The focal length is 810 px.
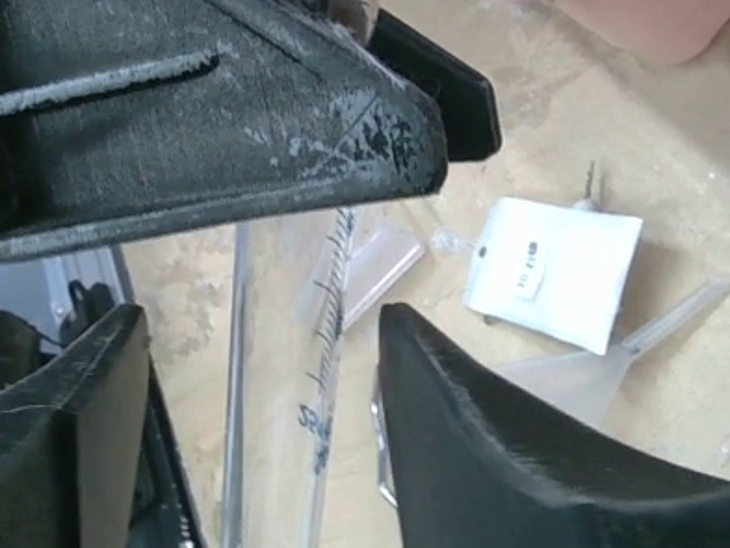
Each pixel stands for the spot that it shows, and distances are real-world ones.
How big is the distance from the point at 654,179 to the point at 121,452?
0.320 m

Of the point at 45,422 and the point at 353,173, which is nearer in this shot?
the point at 45,422

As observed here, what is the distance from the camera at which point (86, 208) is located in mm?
123

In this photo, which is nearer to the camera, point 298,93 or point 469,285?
point 298,93

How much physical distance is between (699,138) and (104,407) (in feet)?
1.090

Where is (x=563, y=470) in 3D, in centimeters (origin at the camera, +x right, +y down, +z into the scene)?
(1.7, 1.7, 7.5)

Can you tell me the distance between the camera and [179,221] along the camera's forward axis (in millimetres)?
116

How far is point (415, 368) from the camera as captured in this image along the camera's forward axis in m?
0.112

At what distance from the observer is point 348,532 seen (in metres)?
0.452

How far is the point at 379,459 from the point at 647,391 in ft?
0.484

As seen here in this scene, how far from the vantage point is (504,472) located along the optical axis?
0.074m

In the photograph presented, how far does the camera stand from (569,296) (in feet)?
1.218

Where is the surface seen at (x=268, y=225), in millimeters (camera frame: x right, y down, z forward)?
(-16, -8, 131)

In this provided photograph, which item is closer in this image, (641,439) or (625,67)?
(641,439)

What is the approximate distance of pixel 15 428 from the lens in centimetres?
8.4

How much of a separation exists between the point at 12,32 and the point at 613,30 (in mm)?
269

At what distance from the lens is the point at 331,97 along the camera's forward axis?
4.18 inches

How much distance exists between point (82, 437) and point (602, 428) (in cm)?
31.8

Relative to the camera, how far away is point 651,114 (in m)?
0.388

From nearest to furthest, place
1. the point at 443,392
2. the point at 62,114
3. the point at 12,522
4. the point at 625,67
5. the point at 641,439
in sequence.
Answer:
the point at 12,522, the point at 443,392, the point at 62,114, the point at 641,439, the point at 625,67

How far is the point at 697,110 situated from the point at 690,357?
11.0 cm

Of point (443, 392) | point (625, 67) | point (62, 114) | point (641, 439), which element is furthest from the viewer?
point (625, 67)

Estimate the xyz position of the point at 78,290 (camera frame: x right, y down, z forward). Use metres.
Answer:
(-0.241, 0.014, 0.656)
